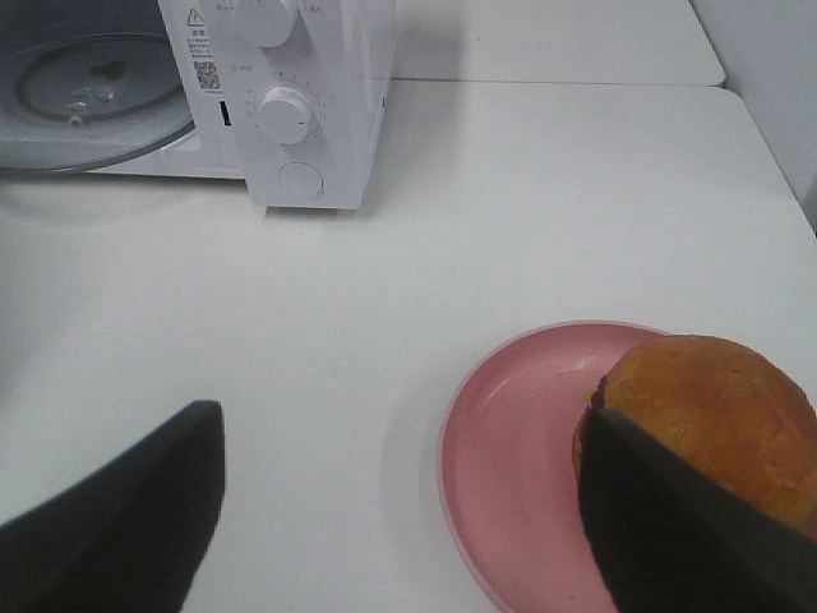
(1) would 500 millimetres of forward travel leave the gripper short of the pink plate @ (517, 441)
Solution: nope
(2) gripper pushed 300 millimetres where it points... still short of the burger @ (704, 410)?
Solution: nope
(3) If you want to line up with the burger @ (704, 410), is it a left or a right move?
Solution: right
